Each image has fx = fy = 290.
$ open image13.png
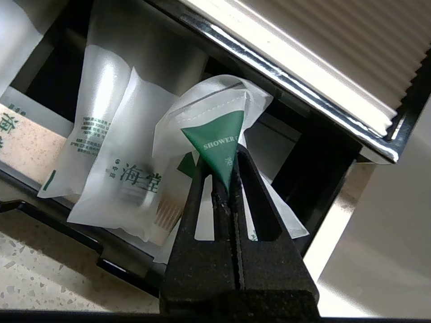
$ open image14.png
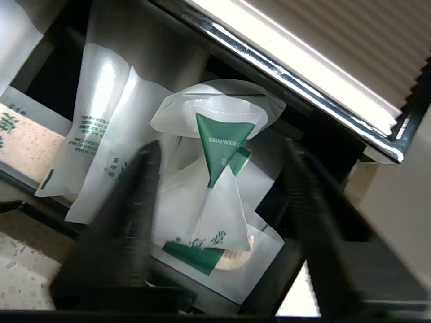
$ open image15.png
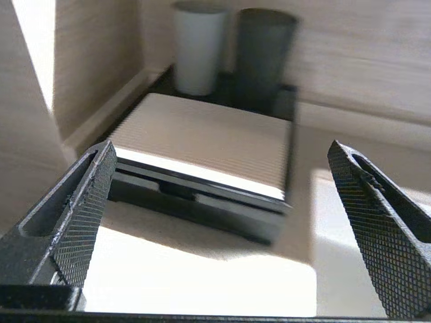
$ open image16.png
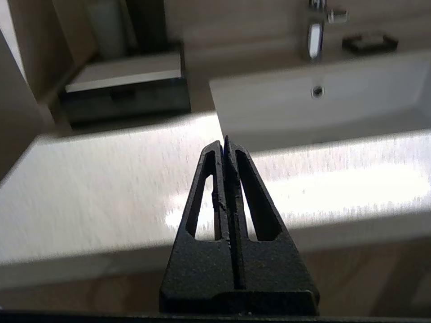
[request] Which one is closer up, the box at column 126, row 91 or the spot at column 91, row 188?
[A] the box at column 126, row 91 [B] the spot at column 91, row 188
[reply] B
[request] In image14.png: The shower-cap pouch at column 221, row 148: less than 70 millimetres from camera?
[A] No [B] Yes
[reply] A
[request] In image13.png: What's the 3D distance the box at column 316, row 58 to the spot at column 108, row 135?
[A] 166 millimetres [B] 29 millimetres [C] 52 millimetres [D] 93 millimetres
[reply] D
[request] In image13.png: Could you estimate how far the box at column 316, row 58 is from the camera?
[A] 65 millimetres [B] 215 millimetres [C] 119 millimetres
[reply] C
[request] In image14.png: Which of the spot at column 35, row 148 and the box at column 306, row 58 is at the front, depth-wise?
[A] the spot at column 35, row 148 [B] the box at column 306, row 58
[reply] B
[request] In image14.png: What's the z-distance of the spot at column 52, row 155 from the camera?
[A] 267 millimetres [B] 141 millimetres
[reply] B
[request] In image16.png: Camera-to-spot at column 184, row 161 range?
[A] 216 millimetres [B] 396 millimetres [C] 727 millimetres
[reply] B
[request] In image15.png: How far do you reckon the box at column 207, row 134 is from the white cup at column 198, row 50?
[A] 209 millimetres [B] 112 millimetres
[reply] B
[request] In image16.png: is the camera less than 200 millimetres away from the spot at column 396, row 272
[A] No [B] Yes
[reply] A
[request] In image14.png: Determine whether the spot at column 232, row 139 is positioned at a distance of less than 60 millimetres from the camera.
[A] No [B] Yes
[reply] A
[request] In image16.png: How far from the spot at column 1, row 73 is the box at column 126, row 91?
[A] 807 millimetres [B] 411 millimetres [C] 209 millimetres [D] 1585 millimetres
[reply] C
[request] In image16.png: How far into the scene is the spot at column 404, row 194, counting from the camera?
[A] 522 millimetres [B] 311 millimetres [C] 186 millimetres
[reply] B
